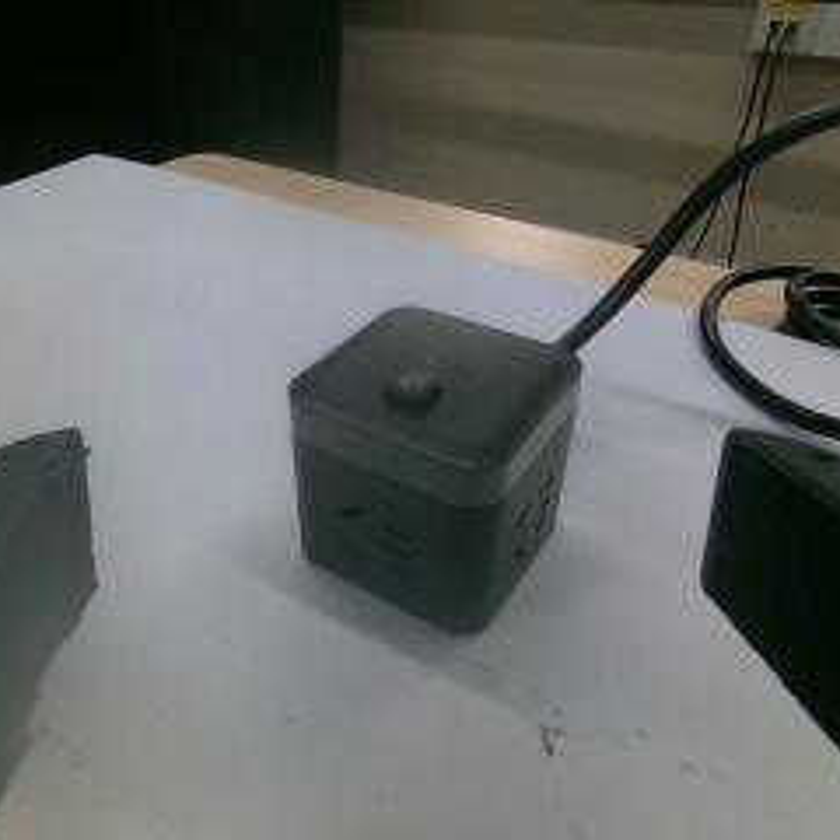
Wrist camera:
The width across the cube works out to 7.5 centimetres.
